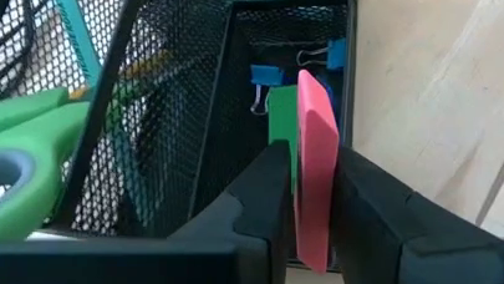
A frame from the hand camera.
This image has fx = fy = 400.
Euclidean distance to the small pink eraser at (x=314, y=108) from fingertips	0.023 metres
